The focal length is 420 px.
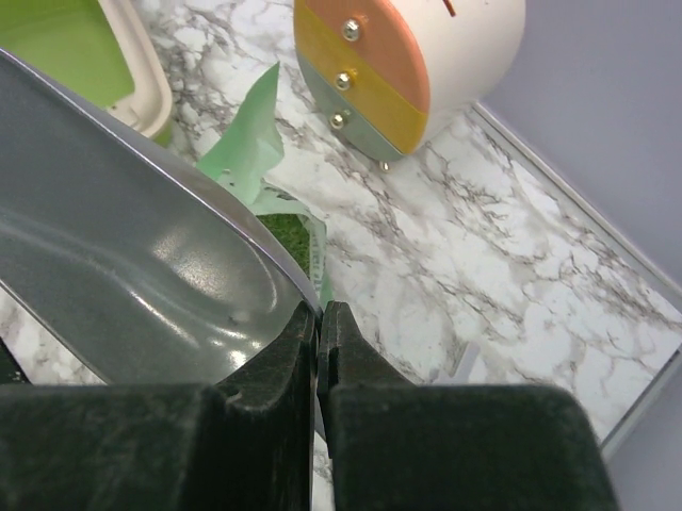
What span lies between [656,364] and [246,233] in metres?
0.642

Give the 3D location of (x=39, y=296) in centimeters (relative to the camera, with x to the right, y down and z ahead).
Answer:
(-10.4, 1.3, 14.2)

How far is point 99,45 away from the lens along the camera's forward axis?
2.143 ft

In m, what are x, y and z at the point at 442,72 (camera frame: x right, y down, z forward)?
(0.103, -0.190, 0.429)

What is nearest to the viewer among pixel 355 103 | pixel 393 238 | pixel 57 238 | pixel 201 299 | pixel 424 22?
pixel 57 238

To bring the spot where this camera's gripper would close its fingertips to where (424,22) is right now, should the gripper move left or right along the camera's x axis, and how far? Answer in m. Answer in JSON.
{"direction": "right", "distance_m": 0.086}

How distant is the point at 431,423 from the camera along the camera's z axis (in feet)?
0.106

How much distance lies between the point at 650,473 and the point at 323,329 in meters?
0.577

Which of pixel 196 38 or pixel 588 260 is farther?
pixel 196 38

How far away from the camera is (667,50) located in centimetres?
44.2

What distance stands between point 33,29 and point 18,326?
18.48 inches

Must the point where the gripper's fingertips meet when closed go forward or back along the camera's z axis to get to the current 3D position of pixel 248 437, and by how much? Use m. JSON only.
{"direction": "back", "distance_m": 0.105}

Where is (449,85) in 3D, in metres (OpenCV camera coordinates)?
(0.114, -0.184, 0.447)

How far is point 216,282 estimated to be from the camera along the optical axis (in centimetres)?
16.9

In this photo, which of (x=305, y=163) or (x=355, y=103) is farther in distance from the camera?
(x=305, y=163)

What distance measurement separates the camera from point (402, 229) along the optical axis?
597mm

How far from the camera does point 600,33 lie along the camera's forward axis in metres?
0.480

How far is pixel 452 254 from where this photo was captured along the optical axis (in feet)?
1.936

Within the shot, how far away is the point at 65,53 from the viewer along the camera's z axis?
0.643 m

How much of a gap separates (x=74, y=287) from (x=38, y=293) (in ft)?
0.035

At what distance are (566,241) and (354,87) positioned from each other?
0.377 m

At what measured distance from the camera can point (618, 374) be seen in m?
0.554

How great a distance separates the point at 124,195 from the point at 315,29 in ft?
1.412

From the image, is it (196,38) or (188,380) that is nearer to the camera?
(188,380)

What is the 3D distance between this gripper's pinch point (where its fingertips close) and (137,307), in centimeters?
7.4

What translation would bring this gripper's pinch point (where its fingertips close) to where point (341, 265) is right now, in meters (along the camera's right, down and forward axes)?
(0.005, -0.007, 0.425)

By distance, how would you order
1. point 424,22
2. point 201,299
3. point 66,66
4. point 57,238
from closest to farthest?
point 57,238, point 201,299, point 424,22, point 66,66
